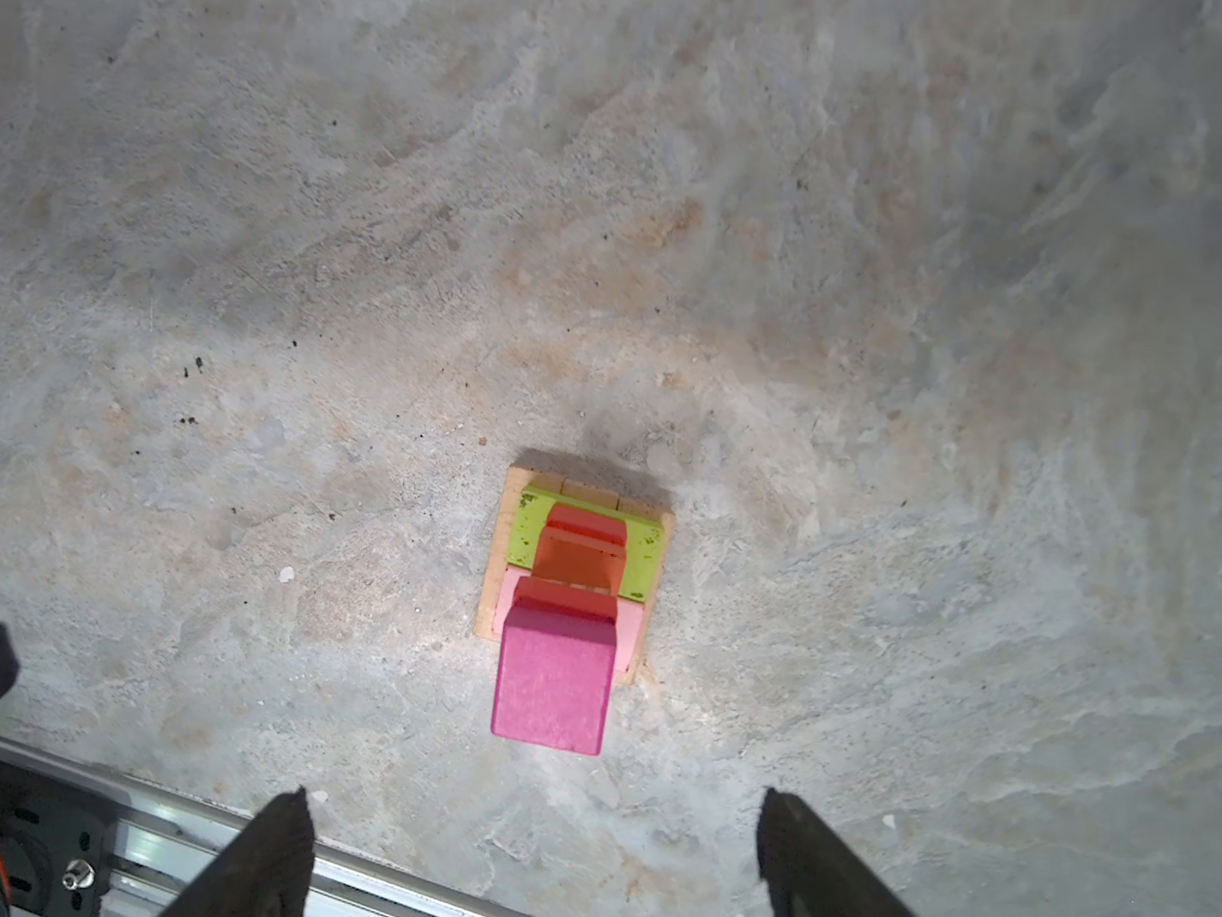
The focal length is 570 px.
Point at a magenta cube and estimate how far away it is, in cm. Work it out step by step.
Pixel: (557, 648)
Endpoints: (499, 669), (610, 688)
Span in the image = √((610 − 499)² + (688 − 669)²) = 113 px
Actual span ≈ 2.9 cm
Distance = focal length × actual span / span in the image = 570 × 2.9 / 113 = 14.6 cm
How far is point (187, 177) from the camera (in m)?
0.267
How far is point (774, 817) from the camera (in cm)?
8.7
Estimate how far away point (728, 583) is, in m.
0.261
